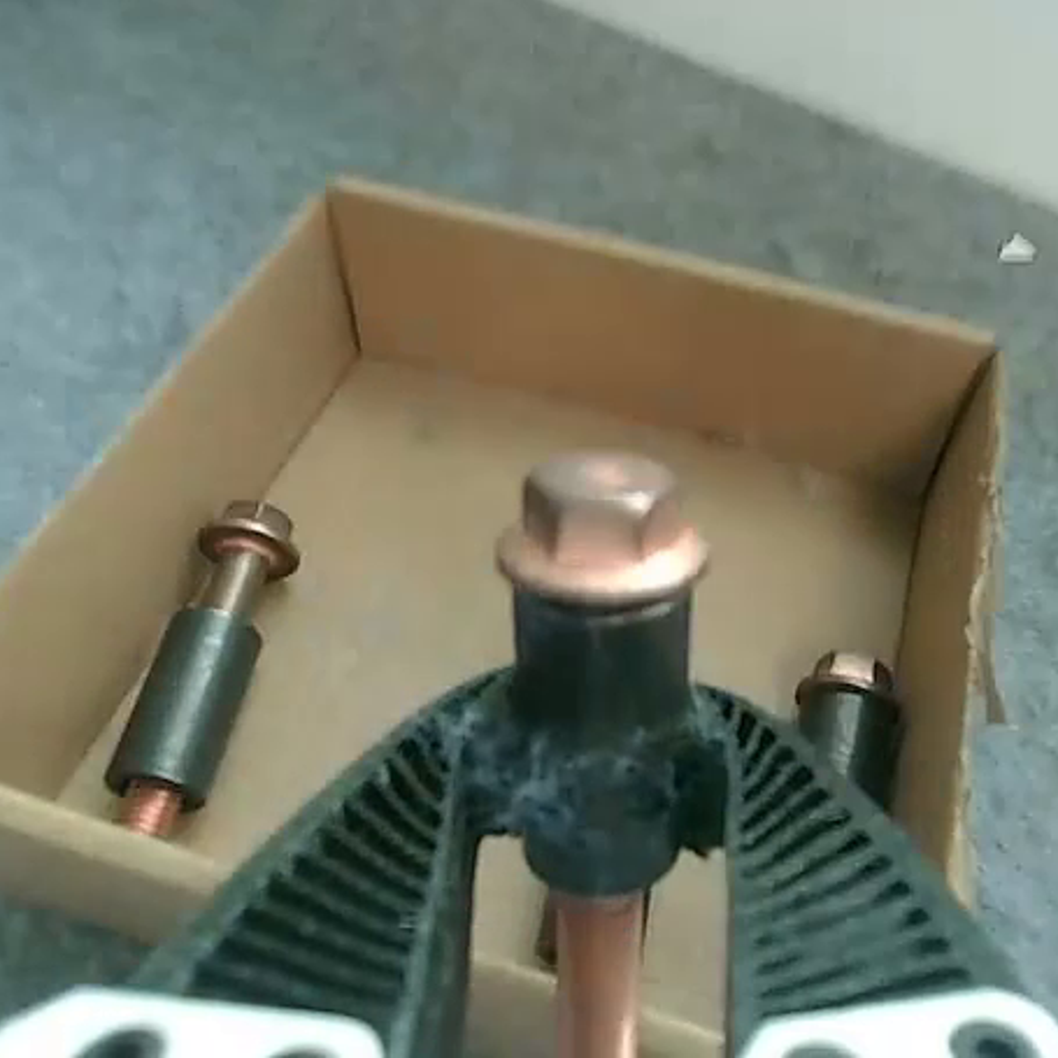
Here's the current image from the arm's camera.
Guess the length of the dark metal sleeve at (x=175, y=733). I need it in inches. approx. 1.3 inches
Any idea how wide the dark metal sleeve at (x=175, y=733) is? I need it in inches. approx. 0.7 inches
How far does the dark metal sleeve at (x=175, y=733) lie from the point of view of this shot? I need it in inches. approx. 7.5 inches
